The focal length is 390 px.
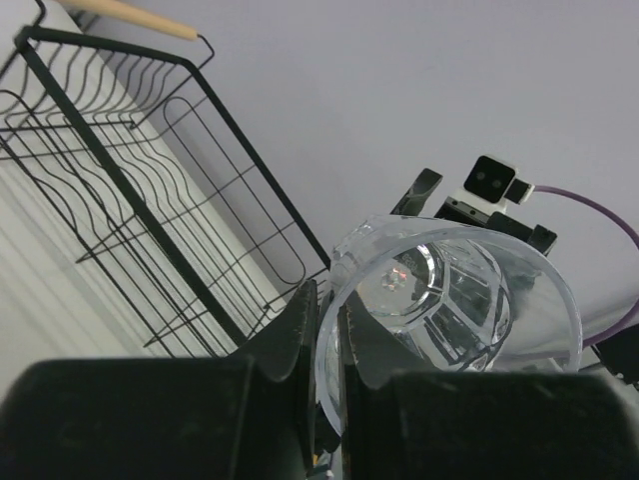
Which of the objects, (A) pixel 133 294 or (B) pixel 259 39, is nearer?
(A) pixel 133 294

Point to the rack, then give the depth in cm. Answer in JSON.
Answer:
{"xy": [120, 180], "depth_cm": 35.6}

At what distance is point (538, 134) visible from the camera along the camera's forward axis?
0.649m

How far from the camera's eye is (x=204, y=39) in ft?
2.198

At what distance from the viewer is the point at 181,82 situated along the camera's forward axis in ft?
2.147

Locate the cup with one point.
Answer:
(449, 290)

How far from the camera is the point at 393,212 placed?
0.315 m

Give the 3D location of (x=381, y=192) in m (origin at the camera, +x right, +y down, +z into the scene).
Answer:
(0.108, -0.091, 0.737)

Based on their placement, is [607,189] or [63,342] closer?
[63,342]

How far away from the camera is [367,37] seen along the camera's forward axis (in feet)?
2.134

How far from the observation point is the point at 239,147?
0.692 metres

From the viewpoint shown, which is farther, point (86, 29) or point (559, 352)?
point (86, 29)

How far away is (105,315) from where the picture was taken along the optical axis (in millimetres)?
439

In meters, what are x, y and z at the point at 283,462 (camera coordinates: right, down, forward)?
(-0.007, 0.039, 0.068)

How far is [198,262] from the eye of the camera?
0.617 meters

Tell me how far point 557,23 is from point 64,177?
737 mm

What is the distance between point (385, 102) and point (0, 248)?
57.8cm

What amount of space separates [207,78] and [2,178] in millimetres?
410

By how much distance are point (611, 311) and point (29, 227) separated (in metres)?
0.928
